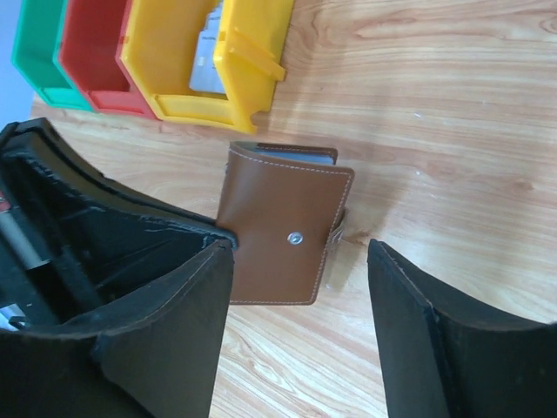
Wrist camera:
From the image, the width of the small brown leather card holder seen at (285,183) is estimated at 8.0 cm.
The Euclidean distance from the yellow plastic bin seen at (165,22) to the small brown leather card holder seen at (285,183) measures 22.2 cm.
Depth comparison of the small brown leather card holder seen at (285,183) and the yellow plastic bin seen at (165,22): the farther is the yellow plastic bin.
